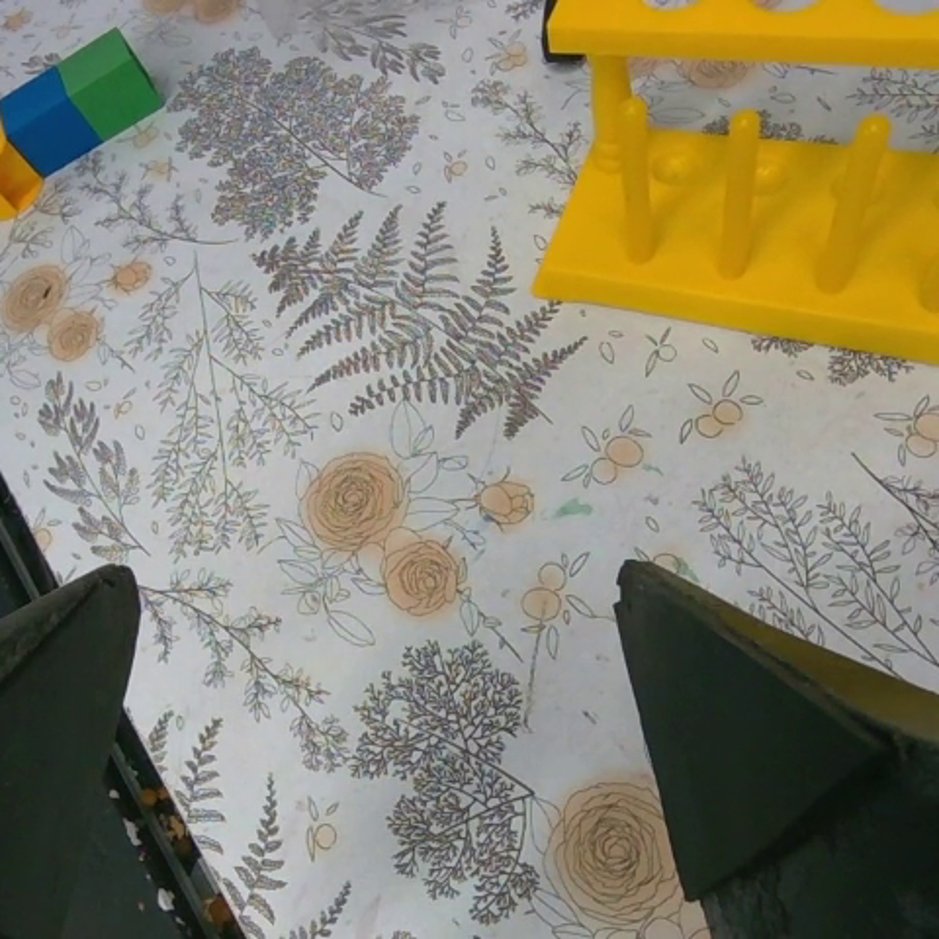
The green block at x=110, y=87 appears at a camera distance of forty-three centimetres.
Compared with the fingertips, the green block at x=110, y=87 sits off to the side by fourteen centimetres to the left.
